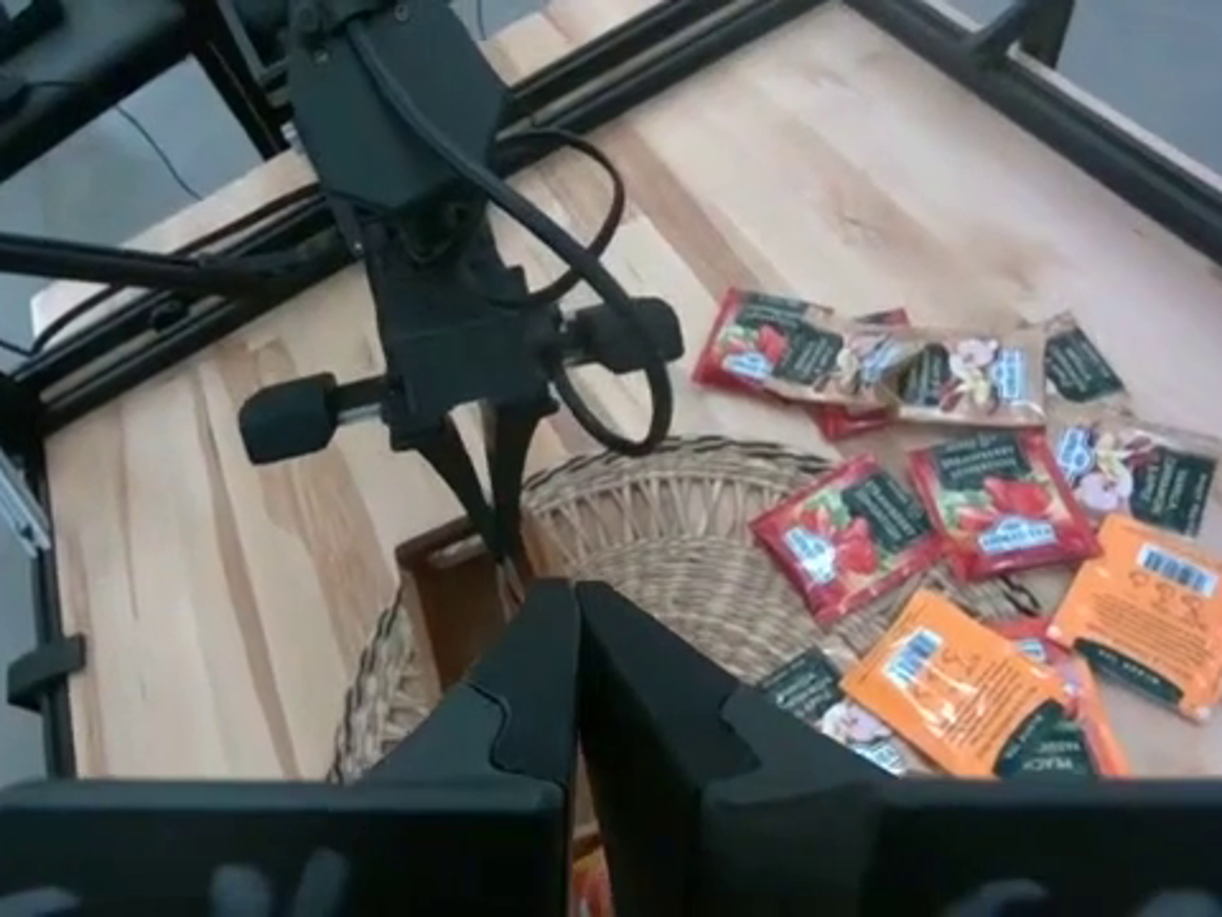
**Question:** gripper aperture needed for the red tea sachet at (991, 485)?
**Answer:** 6 centimetres

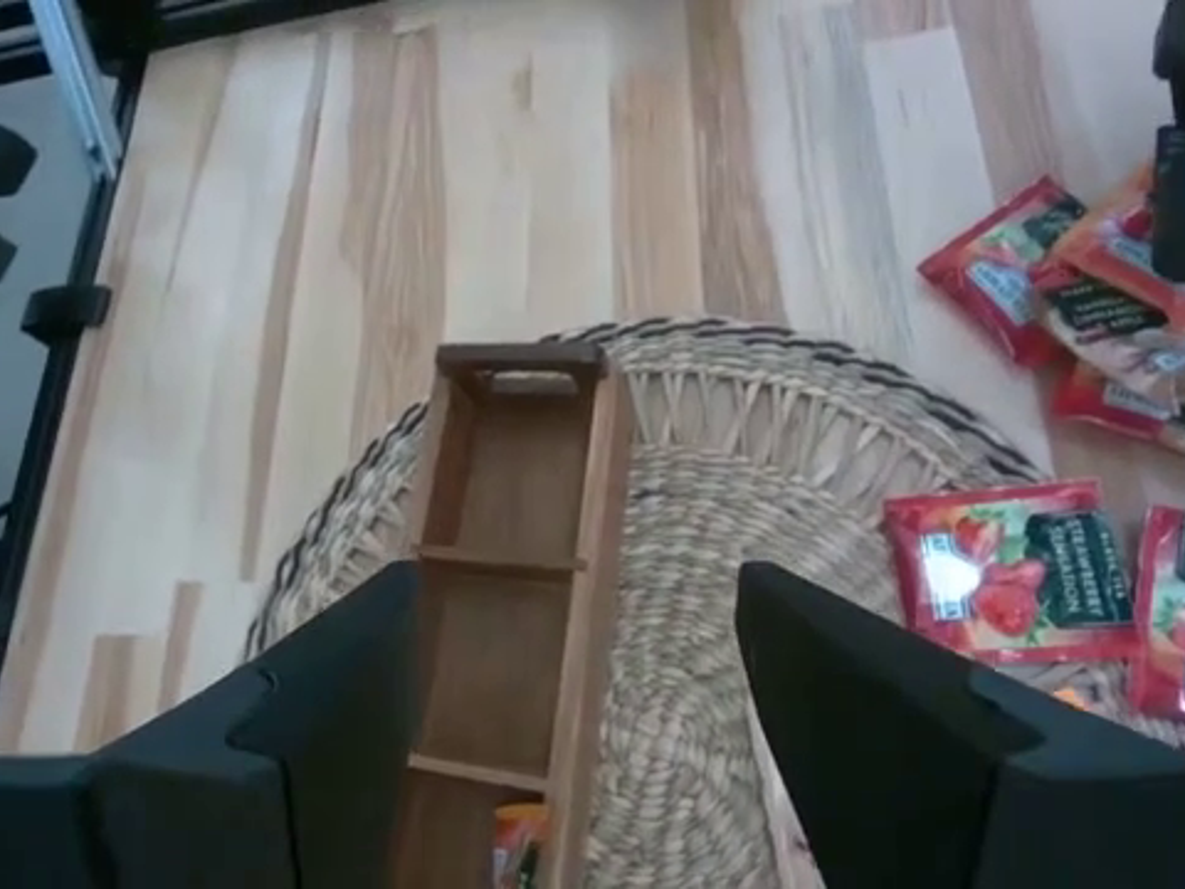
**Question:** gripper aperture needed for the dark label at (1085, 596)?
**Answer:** 3 centimetres

